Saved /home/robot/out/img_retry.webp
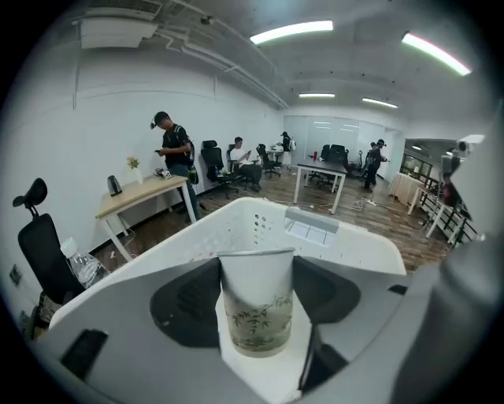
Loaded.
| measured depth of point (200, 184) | 2.4 metres |
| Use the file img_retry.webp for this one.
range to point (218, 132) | 2.5 metres |
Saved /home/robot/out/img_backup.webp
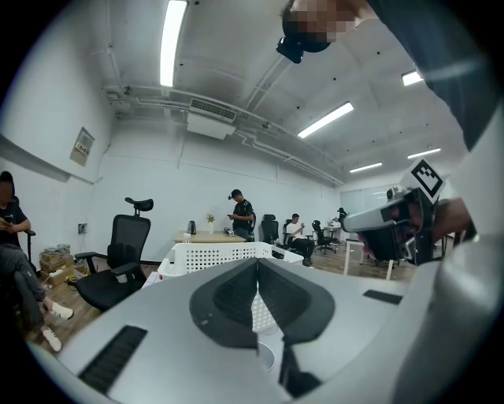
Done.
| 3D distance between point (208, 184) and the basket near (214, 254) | 2.3 metres |
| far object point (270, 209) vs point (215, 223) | Point (270, 209) |
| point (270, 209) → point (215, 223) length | 1.5 metres |
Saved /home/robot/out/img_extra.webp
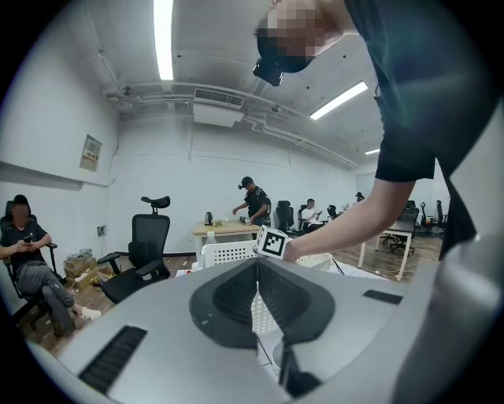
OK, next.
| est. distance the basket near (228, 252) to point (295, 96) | 3.3 metres |
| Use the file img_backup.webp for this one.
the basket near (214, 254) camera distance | 0.4 metres |
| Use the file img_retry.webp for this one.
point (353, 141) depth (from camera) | 3.5 metres |
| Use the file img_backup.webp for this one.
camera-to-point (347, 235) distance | 3.8 metres |
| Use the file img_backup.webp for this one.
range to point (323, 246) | 3.6 metres |
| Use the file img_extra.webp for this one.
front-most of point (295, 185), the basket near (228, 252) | The basket near (228, 252) |
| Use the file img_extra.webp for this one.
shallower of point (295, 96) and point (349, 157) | Point (295, 96) |
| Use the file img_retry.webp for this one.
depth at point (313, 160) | 2.2 metres |
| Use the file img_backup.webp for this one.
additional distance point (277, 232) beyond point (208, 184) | 0.4 metres |
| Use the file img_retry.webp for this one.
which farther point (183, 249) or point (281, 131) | Point (281, 131) |
